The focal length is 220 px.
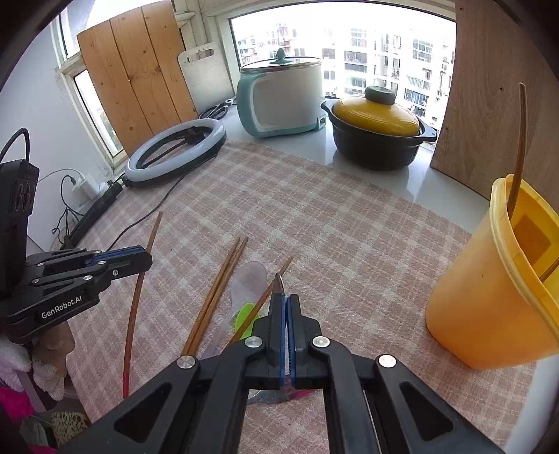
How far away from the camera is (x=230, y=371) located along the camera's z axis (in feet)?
0.20

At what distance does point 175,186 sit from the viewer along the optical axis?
0.34 metres

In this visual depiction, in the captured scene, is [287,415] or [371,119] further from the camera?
[371,119]

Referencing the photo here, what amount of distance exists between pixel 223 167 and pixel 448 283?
36.6 centimetres

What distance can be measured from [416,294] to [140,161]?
0.59 metres

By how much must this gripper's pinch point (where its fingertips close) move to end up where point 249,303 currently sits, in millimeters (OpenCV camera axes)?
(-32, 22, 73)

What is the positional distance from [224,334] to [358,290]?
0.14 meters

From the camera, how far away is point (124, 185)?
0.39 metres

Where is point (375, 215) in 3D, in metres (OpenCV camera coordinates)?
(0.120, -0.036, 0.256)

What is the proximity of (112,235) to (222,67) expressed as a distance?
22.66 inches

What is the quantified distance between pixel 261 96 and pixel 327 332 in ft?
1.23

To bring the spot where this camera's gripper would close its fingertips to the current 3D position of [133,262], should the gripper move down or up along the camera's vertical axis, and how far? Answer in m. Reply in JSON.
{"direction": "up", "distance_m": 0.020}

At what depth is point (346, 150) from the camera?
311mm

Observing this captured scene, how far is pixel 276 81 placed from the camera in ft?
0.97

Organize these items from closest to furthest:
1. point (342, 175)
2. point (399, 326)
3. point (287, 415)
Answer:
point (287, 415), point (399, 326), point (342, 175)

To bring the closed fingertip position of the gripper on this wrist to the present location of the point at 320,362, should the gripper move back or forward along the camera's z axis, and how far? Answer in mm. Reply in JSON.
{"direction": "back", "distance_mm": 58}

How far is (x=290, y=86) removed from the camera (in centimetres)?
30.7

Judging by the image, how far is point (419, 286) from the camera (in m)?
0.20

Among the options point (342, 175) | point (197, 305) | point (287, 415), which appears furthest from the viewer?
point (342, 175)

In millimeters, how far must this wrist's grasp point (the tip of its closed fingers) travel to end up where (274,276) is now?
97

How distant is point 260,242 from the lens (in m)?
0.25

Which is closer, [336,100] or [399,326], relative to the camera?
[399,326]

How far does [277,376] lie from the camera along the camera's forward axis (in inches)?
2.58

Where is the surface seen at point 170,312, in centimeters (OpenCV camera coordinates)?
(-12.7, 7.9, 21.3)

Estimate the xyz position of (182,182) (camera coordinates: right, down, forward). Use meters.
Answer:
(-0.178, -0.109, 0.348)

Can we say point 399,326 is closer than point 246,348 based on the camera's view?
No

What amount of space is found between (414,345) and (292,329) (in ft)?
0.51
